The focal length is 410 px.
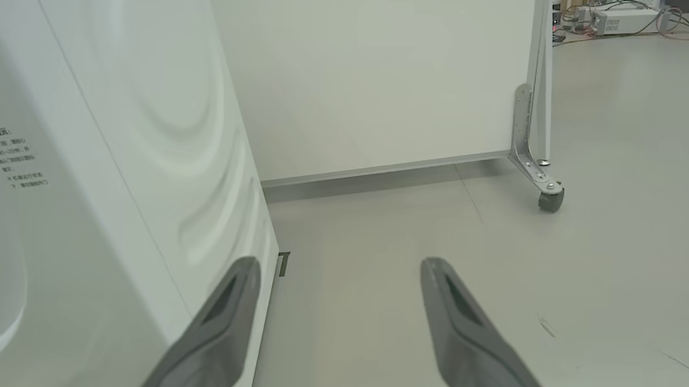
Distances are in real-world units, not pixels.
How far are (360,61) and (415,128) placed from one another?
0.681ft

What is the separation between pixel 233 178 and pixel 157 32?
10.12 inches

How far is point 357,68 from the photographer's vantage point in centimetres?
97.3

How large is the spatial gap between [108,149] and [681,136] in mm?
1412

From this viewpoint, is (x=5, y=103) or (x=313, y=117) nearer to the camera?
(x=5, y=103)

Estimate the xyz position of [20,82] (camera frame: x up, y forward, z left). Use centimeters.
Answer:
(7.4, 26.9, 21.4)

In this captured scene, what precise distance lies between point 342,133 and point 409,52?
23.2 centimetres

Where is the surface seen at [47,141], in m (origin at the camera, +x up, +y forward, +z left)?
(0.038, 0.286, 0.212)

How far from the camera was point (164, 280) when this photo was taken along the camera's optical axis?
39.4 cm

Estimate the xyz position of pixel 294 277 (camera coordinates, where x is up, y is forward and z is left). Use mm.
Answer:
(-182, 875, 113)

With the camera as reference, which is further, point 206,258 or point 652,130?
point 652,130

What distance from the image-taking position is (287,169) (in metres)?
1.09

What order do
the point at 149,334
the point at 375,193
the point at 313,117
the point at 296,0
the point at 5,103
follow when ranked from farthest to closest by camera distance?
the point at 375,193 → the point at 313,117 → the point at 296,0 → the point at 149,334 → the point at 5,103

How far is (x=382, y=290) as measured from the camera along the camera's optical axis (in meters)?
0.79

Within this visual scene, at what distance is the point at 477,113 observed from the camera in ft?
3.39

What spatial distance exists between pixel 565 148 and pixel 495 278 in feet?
2.11

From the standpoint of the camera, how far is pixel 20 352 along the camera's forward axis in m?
0.38

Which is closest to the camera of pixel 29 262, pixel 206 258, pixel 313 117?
pixel 29 262

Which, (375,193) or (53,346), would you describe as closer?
(53,346)

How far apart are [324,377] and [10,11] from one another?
573 millimetres

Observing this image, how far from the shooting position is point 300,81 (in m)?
0.98

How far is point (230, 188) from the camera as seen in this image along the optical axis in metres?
0.66

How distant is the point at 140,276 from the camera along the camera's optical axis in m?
0.36
